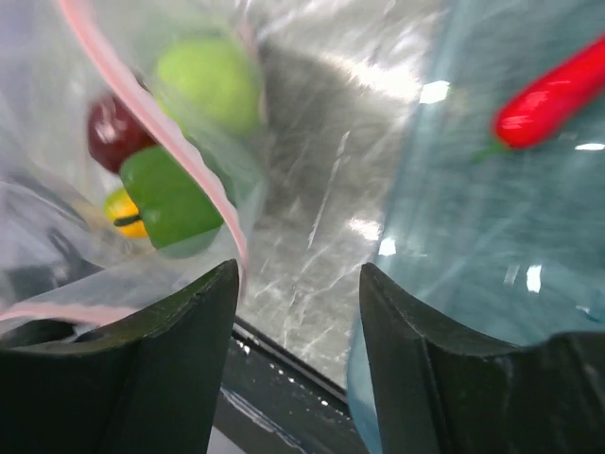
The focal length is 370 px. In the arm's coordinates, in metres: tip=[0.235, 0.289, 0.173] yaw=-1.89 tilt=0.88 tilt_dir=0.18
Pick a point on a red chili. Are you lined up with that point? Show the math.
Red chili: at (539, 111)
Where the gripper would land, going straight down: (410, 225)
Offset right in the picture ~ 0.081 m
Offset up in the picture ~ 0.074 m
Picture right, in the arm's axes = (cos(yaw), sin(yaw)) = (cos(-1.89), sin(-1.89)) = (-0.314, -0.949)
Picture up, in the arm's axes = (-sin(yaw), cos(yaw)) = (0.949, -0.314)
Move = offset right * picture right + offset up * picture up = 0.081 * (-0.314, -0.949) + 0.074 * (0.949, -0.314) = (0.045, -0.100) m
Goal = tip + move = (0.235, 0.289) + (0.045, -0.100) = (0.280, 0.189) m
Length of the move = sqrt(0.045**2 + (-0.100)**2) = 0.110 m
Lined up (within 0.02 m)? 0.110 >= 0.02, so no
